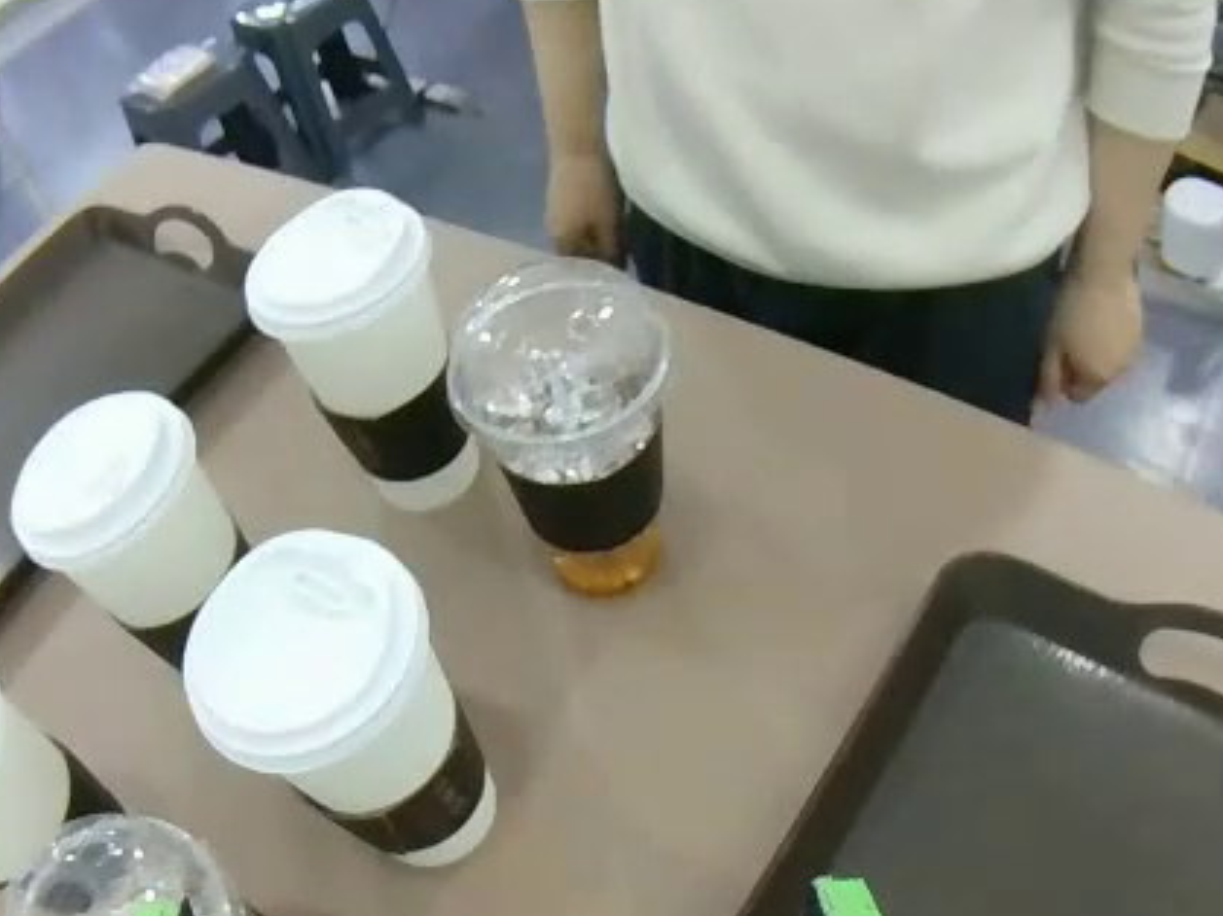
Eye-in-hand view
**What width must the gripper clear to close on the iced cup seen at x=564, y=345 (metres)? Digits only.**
0.083

